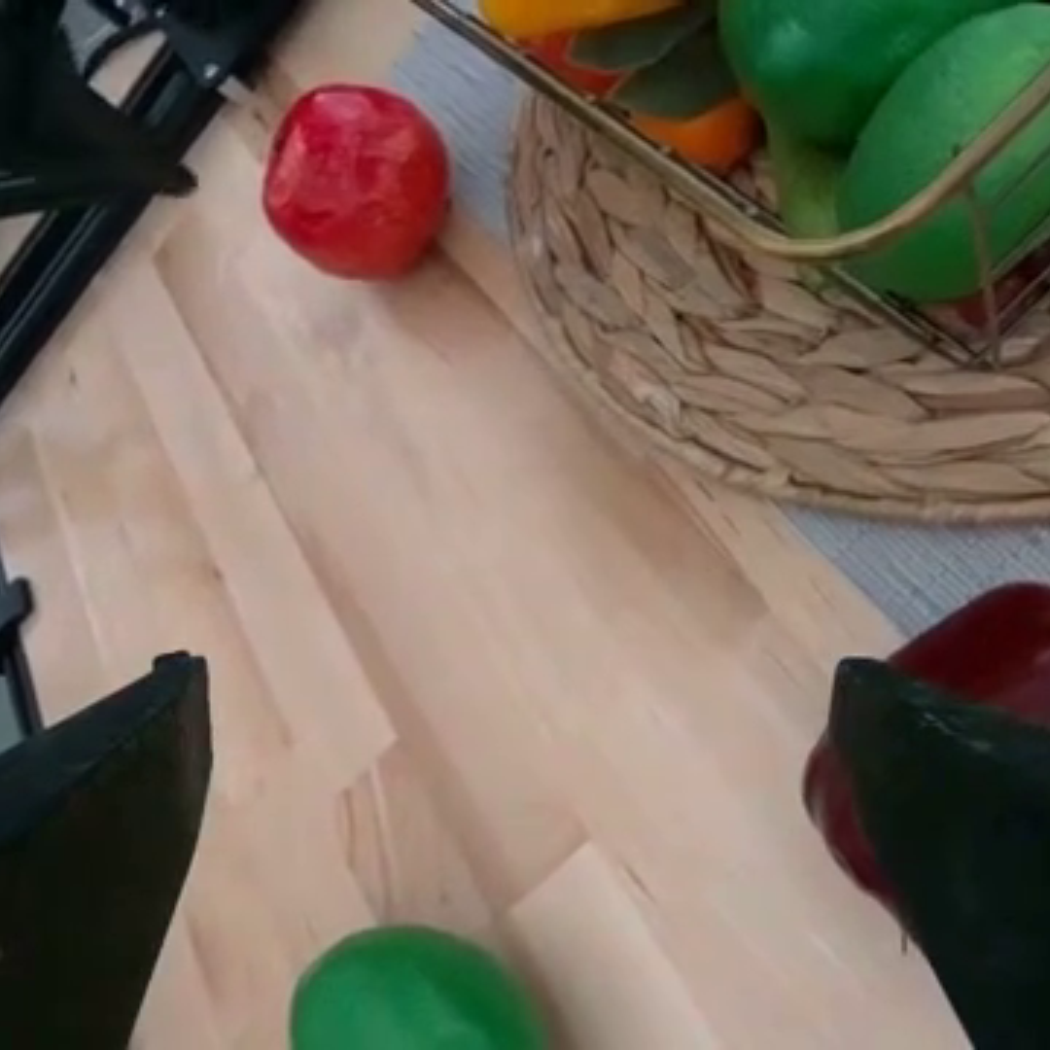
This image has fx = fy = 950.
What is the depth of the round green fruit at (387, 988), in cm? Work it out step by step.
Real span ≈ 6.9 cm
Endpoints: (298, 988), (520, 988)
Span in pixels = 520 - 298 = 222 px
Distance = focal length · real span / span in pixels = 950 · 6.9 / 222 = 29.5 cm
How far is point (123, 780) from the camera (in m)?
0.081
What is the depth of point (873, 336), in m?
0.286
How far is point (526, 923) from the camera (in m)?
0.315
